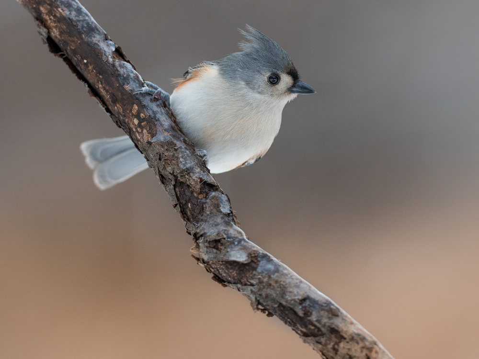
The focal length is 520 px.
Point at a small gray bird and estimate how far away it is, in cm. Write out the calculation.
Location: (216, 111)
Opposite edges: (93, 174), (294, 69)
Span in the image = sqrt((294 - 93)^2 + (174 - 69)^2) = 227 px
Physical span: about 11.0 cm
Distance from the camera = focal length * physical span / span in the image = 520 * 11.0 / 227 = 25.2 cm
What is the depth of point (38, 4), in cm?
21.4
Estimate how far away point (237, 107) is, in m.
0.241
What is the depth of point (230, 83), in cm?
24.7
